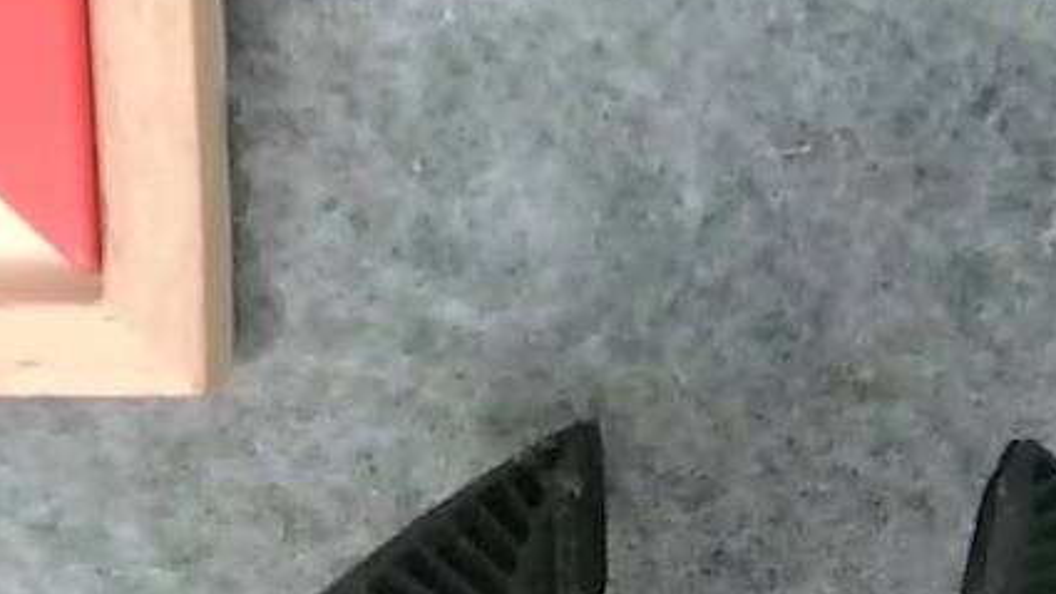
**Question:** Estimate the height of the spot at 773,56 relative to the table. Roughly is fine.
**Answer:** about 0 millimeters

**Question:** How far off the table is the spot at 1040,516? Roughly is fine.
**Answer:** about 19 millimeters

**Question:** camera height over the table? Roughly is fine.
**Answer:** about 120 millimeters

